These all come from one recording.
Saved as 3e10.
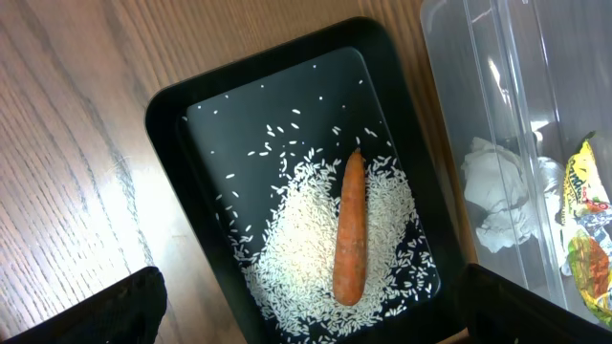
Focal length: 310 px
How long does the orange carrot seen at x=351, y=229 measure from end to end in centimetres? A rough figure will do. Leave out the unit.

13

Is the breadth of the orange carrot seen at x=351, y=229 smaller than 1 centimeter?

no

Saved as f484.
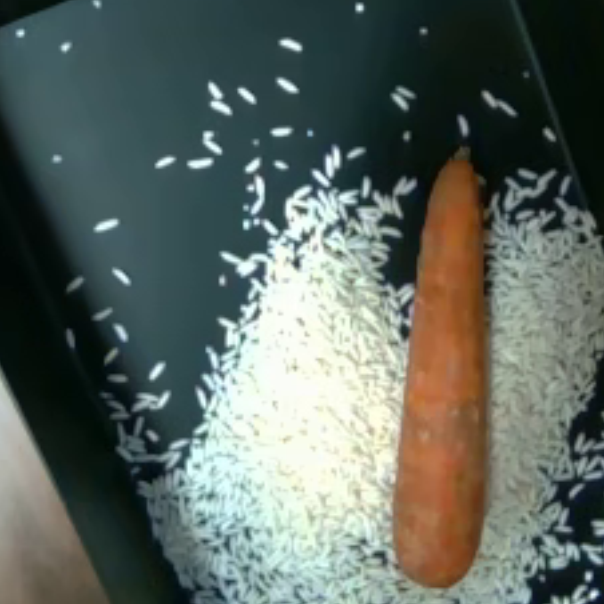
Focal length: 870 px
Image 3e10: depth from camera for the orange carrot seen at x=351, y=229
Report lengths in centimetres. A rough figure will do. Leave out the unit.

26

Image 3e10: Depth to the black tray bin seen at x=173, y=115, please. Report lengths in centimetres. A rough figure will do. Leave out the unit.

24

